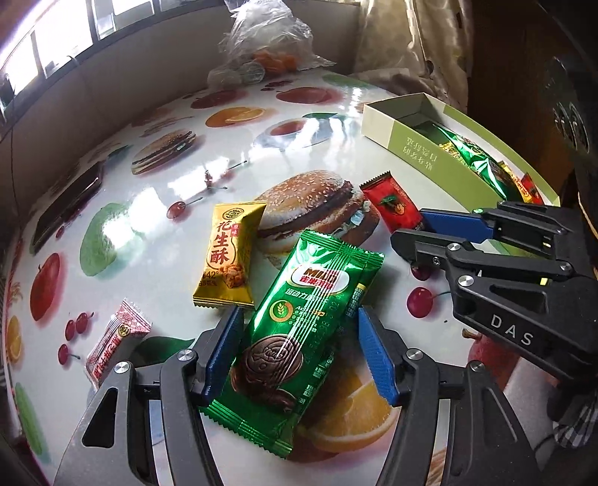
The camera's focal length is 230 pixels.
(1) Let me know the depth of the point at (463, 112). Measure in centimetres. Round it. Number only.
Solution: 45
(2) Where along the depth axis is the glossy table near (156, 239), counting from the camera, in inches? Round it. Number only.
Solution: 6
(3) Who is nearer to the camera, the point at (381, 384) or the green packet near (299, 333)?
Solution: point at (381, 384)
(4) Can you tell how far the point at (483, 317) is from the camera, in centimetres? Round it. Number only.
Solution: 6
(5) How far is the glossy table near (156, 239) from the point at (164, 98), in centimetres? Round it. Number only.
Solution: 41
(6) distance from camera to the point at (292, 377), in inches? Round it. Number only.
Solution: 4
